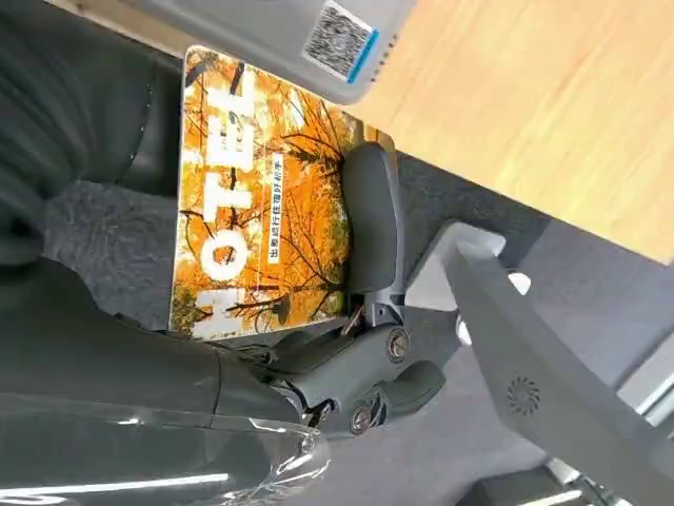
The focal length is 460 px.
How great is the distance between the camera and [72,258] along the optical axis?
3.427 feet

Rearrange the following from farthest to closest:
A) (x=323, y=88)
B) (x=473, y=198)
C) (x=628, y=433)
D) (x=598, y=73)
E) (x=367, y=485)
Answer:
(x=367, y=485), (x=473, y=198), (x=628, y=433), (x=598, y=73), (x=323, y=88)

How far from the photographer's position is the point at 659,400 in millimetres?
3239

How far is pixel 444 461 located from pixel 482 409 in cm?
41.3

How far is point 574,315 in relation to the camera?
83.54 inches

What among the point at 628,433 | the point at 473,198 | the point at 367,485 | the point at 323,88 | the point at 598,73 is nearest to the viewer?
the point at 323,88

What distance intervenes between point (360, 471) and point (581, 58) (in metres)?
2.186

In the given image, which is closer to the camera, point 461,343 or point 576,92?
point 576,92

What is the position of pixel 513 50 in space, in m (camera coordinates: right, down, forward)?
(0.098, -0.112, 0.246)

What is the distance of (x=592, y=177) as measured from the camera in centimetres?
33.6

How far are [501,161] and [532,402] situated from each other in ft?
3.244

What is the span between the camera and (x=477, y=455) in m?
2.624

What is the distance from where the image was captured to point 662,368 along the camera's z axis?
2930 millimetres

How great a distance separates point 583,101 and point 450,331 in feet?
5.140

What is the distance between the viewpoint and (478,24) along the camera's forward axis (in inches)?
9.07

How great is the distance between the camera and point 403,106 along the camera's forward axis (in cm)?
24.1

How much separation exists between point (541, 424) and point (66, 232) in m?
1.174

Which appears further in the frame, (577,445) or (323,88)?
(577,445)

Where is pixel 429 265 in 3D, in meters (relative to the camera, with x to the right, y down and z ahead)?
(0.293, 0.038, 1.429)

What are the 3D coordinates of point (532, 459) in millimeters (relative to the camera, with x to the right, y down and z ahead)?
(1366, 1442, 3084)

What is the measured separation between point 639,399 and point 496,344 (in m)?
2.659

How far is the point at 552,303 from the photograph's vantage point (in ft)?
6.436

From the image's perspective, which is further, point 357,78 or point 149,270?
point 149,270
